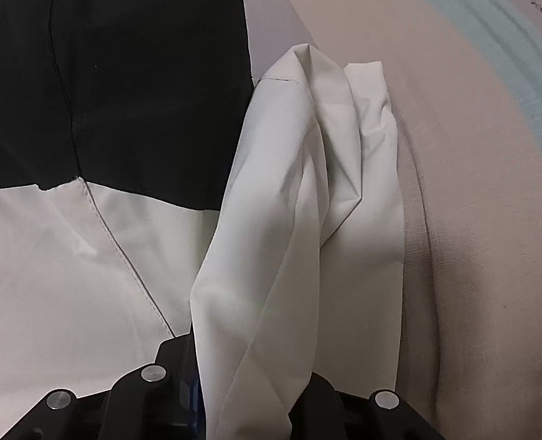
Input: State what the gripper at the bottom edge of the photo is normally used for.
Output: It is used for grasping and holding objects.
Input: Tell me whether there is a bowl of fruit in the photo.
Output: No, there isn't.
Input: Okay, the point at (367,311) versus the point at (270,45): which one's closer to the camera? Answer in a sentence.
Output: The point at (367,311) is in front.
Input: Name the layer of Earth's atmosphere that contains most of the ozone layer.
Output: The stratosphere.
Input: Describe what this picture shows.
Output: A close-up view from above a black gripper shows black and white fabric, with a bunched-up white fold rising in the middle, on a pinkish-beige cloth surface.
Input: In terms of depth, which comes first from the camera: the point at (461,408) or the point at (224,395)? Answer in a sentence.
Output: The point at (224,395) is nearer the lens.
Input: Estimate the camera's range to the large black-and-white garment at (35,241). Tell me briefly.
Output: Looks like 5.6 inches.
